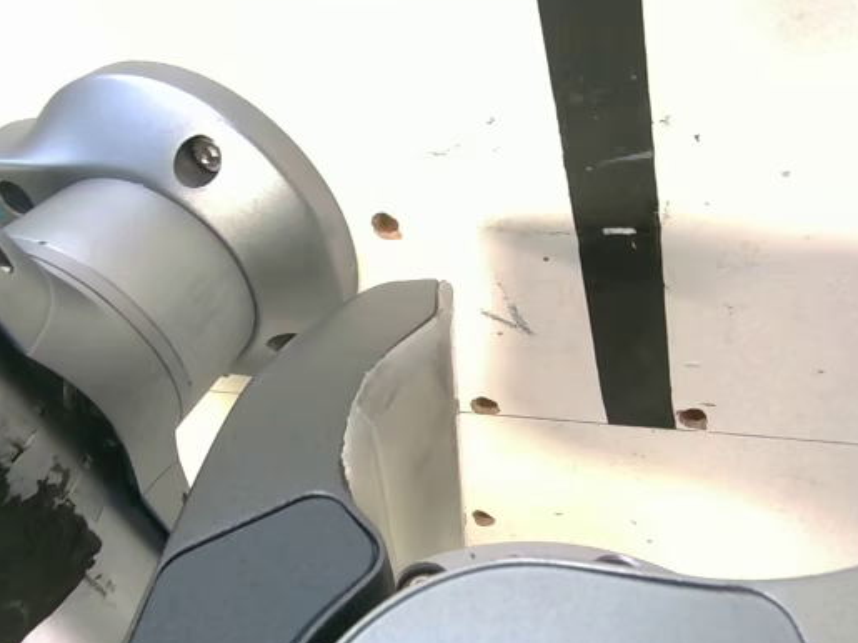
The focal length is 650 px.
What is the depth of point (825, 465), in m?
0.183
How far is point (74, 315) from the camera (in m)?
0.137
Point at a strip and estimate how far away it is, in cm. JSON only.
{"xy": [610, 182], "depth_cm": 14.9}
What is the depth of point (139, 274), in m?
0.154
